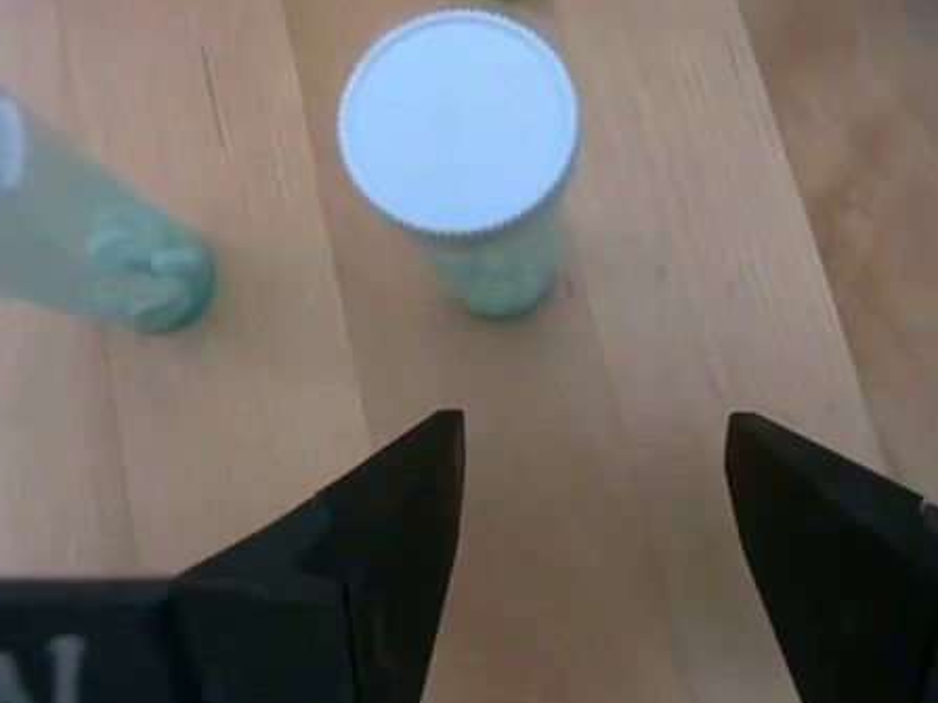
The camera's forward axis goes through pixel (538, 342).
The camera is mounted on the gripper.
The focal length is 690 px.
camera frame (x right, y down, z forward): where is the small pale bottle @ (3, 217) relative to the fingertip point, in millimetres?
(-74, -33, -29)
